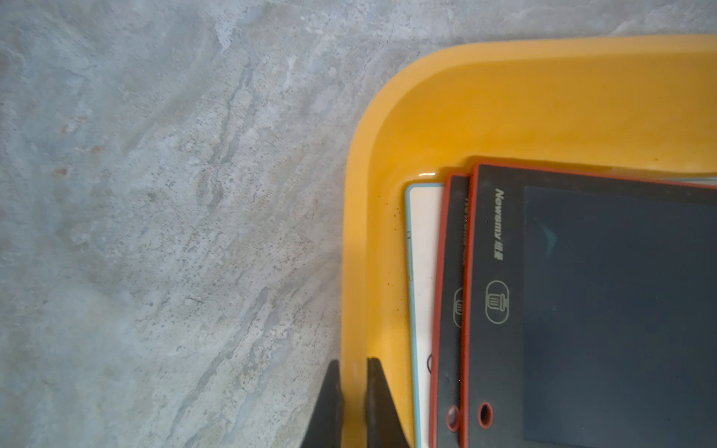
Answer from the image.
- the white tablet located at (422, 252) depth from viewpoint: 14.4 cm
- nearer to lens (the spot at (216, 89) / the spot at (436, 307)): the spot at (436, 307)
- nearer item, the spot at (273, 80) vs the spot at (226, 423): the spot at (226, 423)
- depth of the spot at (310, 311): 14.7 cm
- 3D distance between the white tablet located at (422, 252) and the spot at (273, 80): 14.2 cm
